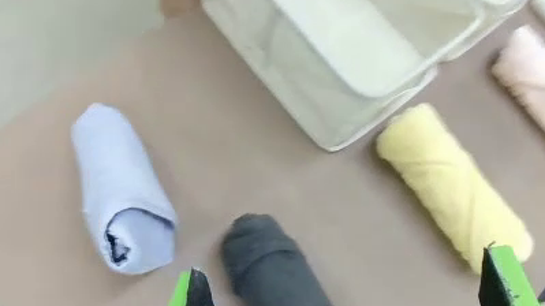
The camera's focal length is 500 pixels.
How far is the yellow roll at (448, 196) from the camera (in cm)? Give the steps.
True size ≈ 7.5 cm
Edge pixels: (429, 212), (480, 173)
Size in pixels = √((480 - 429)² + (212 - 173)²) = 64 px
Distance from the camera = focal length · true size / size in pixels = 500 · 7.5 / 64 = 58.6 cm
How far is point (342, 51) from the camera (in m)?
0.65
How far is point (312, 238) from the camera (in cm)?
55.4
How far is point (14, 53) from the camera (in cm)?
146.6
